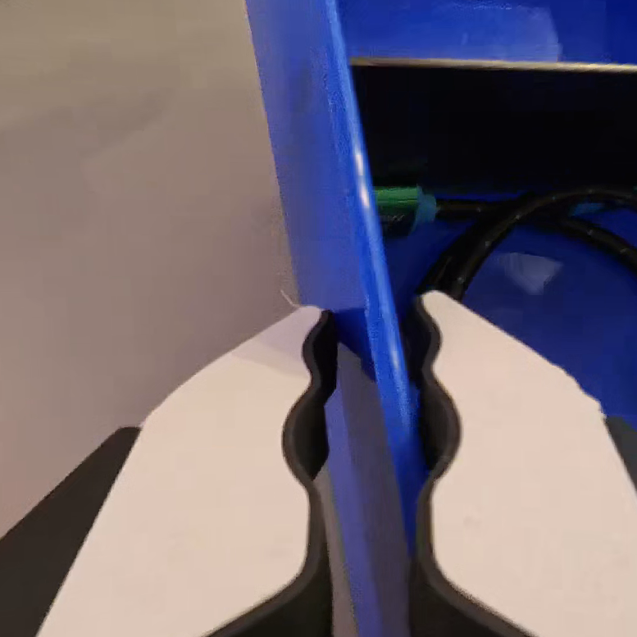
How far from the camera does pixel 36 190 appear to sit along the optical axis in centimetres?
27.0

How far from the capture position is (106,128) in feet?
0.936

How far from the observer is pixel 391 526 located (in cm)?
11.4

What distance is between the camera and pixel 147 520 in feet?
0.258

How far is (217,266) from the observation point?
259 millimetres

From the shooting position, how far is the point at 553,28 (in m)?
0.241

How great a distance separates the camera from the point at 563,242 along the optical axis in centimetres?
21.8
